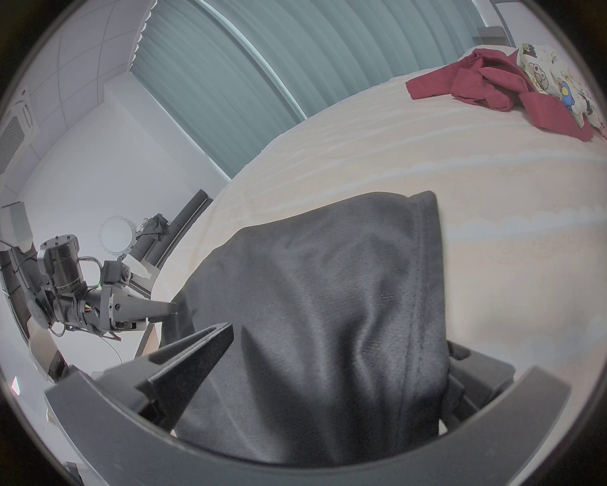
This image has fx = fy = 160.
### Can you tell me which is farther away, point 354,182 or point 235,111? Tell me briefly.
Point 235,111, it's more distant.

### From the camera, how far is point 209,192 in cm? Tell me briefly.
Approximately 210.9 cm.

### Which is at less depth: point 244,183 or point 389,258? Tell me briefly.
Closer: point 389,258

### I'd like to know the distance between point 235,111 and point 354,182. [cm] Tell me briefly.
Roughly 197.6 cm.

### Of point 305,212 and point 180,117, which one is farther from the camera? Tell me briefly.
point 180,117

